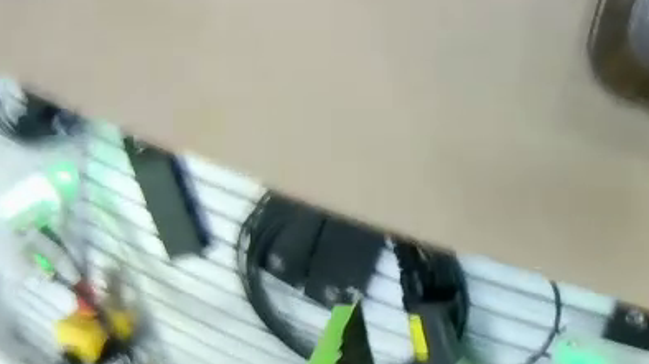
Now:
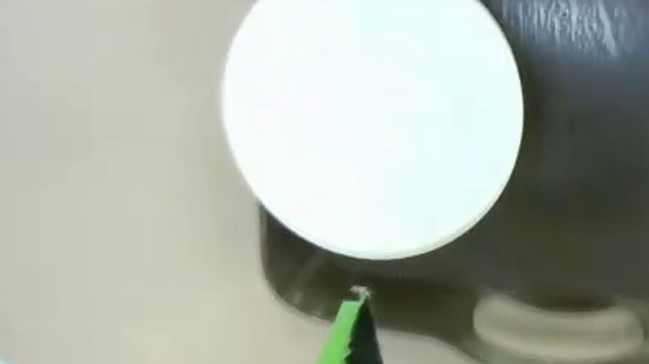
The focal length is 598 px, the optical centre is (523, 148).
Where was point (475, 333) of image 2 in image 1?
out of view
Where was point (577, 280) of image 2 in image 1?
out of view
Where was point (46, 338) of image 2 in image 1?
[258, 125]
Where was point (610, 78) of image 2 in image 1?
out of view
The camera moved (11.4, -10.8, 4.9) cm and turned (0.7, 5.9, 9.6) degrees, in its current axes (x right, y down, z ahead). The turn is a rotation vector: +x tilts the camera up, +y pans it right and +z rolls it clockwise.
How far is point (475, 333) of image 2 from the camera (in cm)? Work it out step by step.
Same point in image 1: out of view, so can't triangulate
Estimated depth ≈ 27.4 cm
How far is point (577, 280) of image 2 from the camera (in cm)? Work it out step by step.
Same point in image 1: out of view, so can't triangulate
Estimated depth ≈ 28.9 cm
